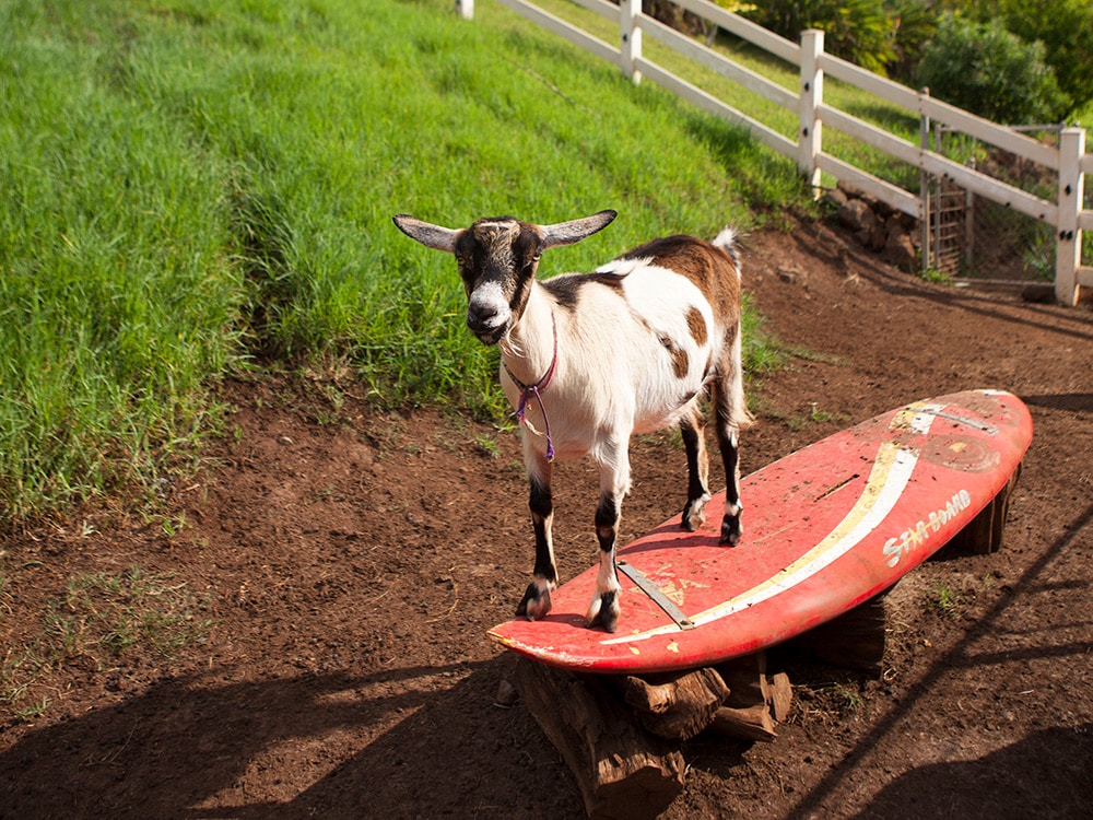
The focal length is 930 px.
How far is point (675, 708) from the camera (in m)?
3.244
